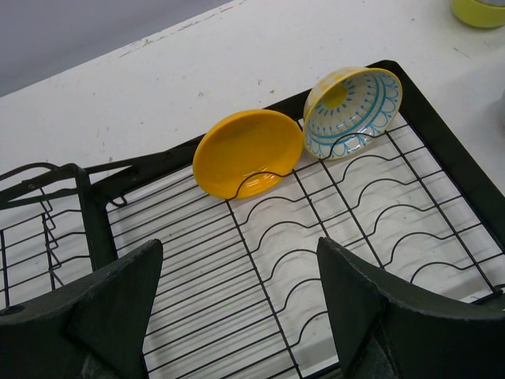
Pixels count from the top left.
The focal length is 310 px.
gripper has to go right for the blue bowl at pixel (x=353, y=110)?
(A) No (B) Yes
(B)
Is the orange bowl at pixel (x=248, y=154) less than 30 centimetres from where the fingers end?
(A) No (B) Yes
(B)
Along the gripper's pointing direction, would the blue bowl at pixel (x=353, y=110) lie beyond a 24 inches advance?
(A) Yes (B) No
(B)
